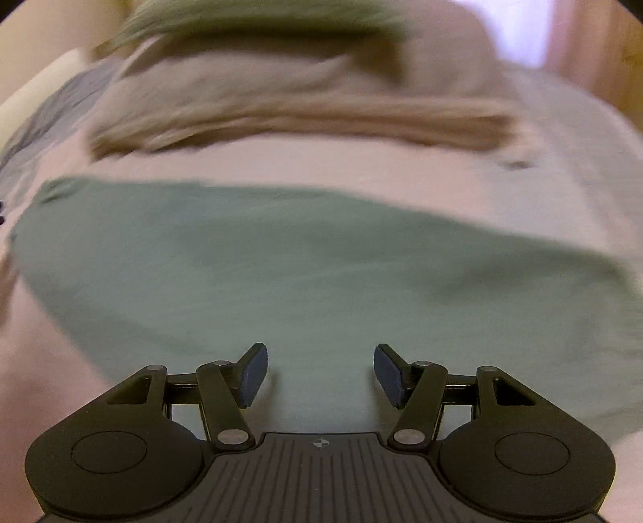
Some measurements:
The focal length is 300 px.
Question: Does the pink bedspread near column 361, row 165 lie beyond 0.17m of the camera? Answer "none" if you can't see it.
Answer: Yep

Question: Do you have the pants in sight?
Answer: Yep

